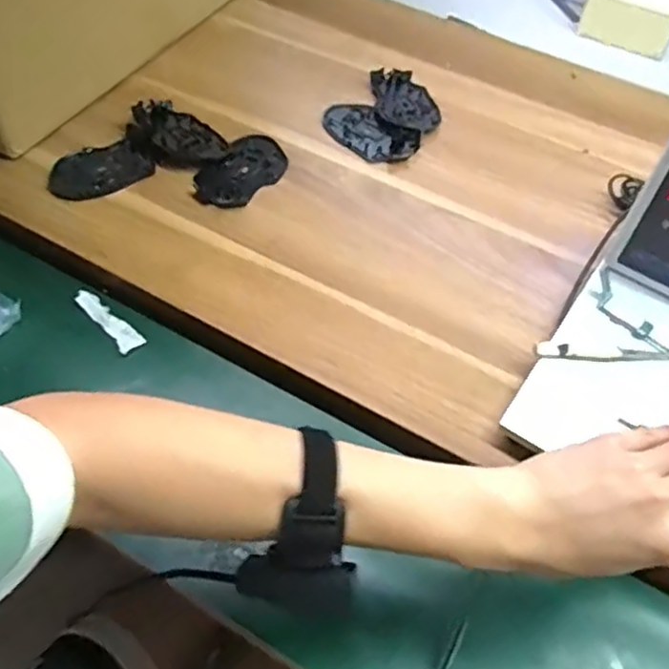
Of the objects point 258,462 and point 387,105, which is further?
point 387,105

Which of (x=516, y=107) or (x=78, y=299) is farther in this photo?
(x=516, y=107)

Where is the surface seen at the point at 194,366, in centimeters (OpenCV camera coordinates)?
(-12.0, 2.7, 57.4)

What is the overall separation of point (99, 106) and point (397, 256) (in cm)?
37.1

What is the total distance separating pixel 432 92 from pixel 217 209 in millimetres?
325

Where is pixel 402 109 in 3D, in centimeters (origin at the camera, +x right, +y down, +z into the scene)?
(7.8, -26.0, 77.0)

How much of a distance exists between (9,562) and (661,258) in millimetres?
529

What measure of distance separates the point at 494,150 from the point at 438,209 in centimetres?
11.6

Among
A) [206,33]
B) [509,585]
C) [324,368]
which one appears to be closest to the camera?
[509,585]

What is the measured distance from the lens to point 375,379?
563mm

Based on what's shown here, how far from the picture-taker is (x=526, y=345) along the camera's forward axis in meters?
0.577

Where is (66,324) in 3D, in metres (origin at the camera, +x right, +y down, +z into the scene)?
(-0.243, -0.010, 0.607)

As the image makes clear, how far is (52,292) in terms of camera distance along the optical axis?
613 mm

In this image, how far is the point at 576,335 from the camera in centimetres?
55.9

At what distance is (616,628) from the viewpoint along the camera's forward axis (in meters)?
0.478

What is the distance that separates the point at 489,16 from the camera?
103.4 centimetres

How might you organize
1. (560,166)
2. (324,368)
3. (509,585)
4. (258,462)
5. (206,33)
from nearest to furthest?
(258,462) → (509,585) → (324,368) → (560,166) → (206,33)

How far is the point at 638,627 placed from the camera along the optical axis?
0.478 m

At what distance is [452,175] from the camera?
2.362ft

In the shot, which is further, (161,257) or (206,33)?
(206,33)

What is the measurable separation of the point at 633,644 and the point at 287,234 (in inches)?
17.15

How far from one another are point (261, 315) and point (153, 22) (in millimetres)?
417

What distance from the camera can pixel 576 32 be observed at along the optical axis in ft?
3.175
